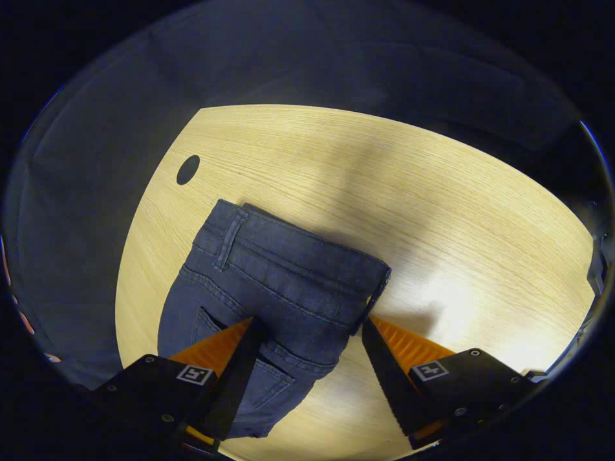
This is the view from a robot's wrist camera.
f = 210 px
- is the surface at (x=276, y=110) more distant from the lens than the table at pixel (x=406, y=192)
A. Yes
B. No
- A.
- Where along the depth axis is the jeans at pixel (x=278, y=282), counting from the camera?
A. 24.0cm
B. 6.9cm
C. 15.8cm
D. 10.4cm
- C.
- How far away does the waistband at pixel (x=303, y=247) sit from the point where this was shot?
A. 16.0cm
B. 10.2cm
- A.
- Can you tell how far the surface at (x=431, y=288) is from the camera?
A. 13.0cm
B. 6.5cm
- A.
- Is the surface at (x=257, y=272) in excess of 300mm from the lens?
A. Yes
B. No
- B.
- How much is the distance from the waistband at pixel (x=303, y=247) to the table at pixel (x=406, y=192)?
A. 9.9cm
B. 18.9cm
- A.
